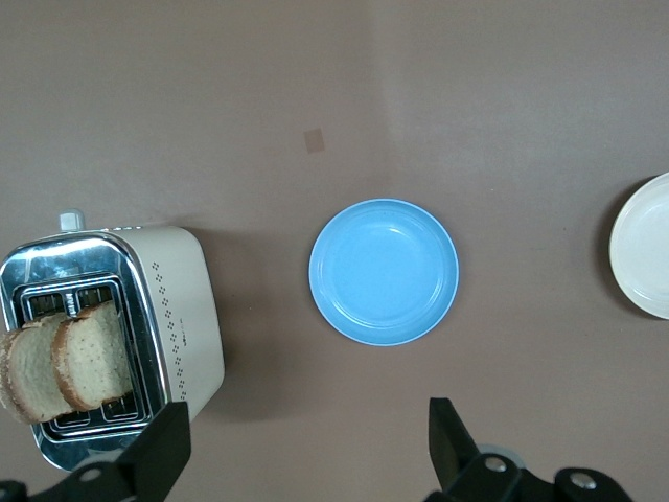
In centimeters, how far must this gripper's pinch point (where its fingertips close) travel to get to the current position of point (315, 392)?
44.5

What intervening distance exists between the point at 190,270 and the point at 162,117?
0.223 m

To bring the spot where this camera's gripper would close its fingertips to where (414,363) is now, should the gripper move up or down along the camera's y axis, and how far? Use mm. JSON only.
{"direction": "down", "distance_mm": 91}

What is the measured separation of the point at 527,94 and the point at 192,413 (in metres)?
0.576

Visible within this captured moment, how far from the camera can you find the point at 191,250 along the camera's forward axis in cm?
52.3

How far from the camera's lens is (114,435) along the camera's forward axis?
416 mm

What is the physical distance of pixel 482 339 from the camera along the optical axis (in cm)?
56.6

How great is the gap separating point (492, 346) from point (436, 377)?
90 mm

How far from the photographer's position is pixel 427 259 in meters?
0.548

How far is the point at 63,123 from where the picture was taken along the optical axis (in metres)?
0.565

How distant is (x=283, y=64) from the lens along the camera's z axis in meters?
0.540

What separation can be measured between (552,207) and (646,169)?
129 millimetres

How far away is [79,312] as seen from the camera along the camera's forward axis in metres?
0.399

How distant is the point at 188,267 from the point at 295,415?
0.268 m

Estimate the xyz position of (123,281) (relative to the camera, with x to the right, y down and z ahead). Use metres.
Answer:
(-0.211, 0.026, 0.397)

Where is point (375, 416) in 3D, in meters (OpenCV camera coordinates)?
(0.055, 0.234, 0.586)

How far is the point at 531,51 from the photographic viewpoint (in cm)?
52.2

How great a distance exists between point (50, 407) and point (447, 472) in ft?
1.401

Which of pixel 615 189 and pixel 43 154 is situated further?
pixel 43 154

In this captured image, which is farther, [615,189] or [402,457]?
[402,457]

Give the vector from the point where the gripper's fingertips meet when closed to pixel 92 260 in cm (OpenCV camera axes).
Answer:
(-23.1, -5.7, 23.1)

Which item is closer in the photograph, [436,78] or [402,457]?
[436,78]

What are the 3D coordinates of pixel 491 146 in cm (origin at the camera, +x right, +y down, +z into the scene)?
(20.5, -14.4, 53.8)

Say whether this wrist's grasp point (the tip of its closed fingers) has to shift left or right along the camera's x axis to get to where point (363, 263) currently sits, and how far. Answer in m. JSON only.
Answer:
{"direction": "right", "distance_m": 0.045}

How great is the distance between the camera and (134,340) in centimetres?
40.5
